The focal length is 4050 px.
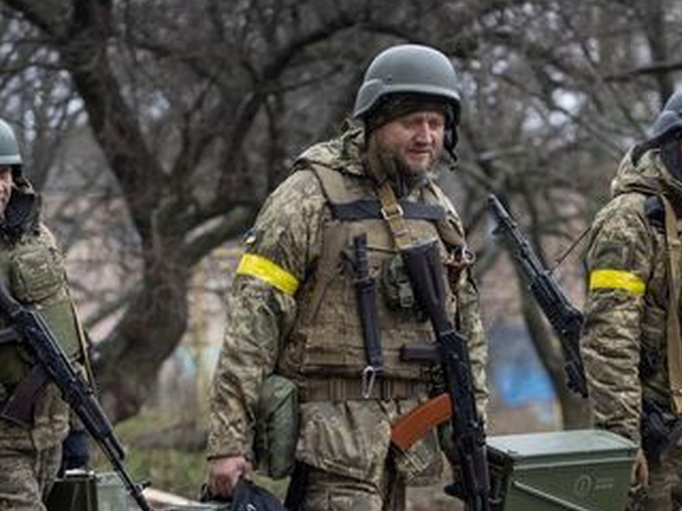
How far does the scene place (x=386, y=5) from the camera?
3257 cm

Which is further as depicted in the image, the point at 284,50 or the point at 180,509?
the point at 284,50

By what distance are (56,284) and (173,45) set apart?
67.1 feet

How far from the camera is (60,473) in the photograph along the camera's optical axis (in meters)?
14.6

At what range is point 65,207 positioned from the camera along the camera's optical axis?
52.3 m

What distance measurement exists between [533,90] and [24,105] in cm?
1434

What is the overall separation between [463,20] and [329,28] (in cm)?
131

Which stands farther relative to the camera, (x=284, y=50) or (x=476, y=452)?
(x=284, y=50)

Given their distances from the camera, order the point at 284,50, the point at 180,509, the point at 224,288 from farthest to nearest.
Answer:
the point at 224,288, the point at 284,50, the point at 180,509

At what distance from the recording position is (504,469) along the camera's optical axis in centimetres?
1295

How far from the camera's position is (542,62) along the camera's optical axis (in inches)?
1277

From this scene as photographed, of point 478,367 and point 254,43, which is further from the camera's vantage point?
point 254,43

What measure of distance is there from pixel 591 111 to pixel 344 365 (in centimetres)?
2557

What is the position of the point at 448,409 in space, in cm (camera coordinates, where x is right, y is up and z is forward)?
(33, -48, 1258)

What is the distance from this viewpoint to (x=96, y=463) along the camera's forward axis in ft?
102

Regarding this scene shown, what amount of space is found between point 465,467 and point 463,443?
0.47ft

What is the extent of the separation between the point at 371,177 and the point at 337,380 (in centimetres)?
73

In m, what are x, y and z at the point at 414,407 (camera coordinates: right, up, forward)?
(0.23, -0.47, 12.59)

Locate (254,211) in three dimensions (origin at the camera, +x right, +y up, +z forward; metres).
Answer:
(-0.77, 0.39, 36.31)

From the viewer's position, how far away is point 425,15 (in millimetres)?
32052

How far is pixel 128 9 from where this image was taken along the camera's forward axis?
1365 inches

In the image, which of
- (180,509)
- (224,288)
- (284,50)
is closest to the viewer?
(180,509)

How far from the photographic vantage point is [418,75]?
12.6 meters
